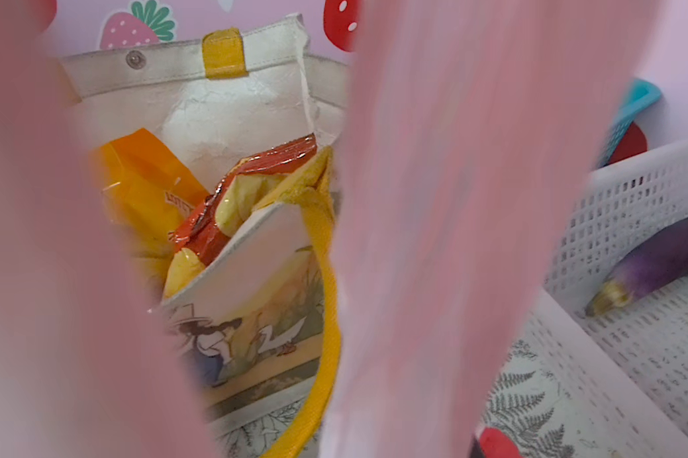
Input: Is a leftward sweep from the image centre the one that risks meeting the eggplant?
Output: No
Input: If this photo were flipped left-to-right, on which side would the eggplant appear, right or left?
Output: Left
